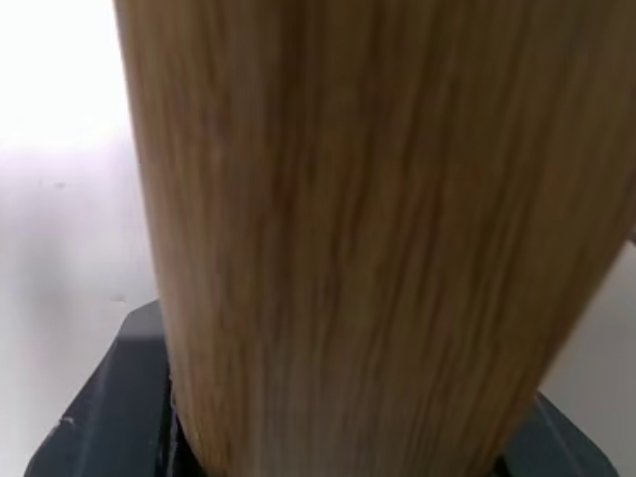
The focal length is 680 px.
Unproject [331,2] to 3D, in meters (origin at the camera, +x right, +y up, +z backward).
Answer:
(0.001, 0.013, -0.037)

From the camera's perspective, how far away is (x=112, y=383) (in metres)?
0.066

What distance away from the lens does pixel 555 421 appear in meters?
0.070

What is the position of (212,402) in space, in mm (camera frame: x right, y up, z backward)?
(-9, -14, -57)

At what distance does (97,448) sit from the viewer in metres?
0.060

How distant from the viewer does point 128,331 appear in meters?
0.073

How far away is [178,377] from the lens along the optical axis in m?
0.060

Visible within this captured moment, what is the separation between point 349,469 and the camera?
59mm

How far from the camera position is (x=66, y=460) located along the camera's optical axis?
59 millimetres

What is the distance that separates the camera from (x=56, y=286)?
208 mm

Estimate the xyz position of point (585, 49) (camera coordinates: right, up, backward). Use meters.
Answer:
(0.015, 0.011, -0.041)

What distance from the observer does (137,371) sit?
0.221 ft
